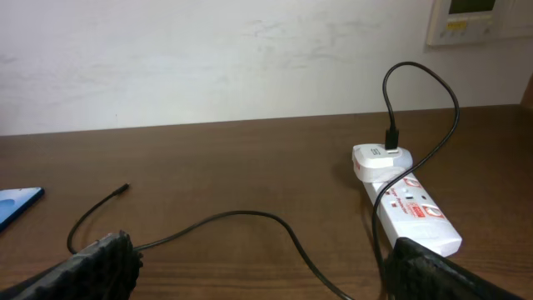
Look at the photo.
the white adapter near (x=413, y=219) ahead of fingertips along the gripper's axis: 164 mm
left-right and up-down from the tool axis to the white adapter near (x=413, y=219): 162 mm to the right, then 121 mm down
